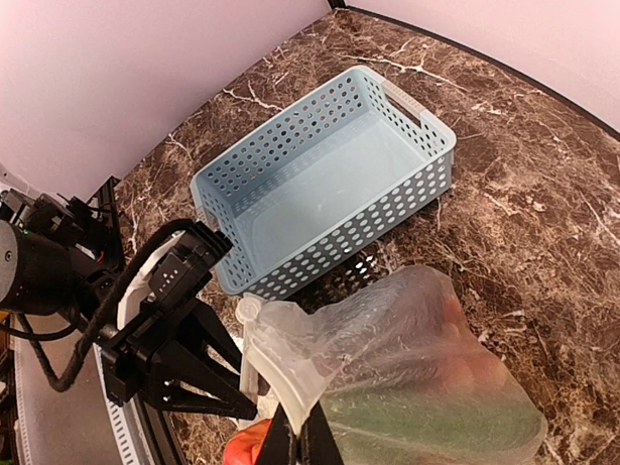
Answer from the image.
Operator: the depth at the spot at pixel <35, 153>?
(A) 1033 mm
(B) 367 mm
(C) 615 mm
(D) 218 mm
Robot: (C) 615 mm
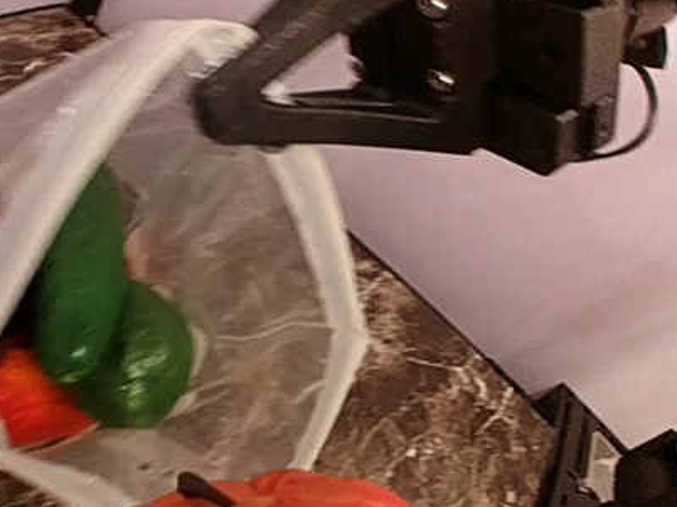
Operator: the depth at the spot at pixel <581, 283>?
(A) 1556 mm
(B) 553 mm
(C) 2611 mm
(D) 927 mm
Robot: (B) 553 mm
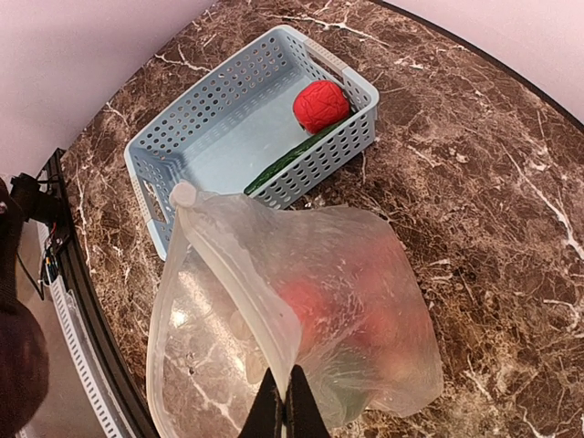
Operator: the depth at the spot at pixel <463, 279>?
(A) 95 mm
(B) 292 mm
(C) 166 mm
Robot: (B) 292 mm
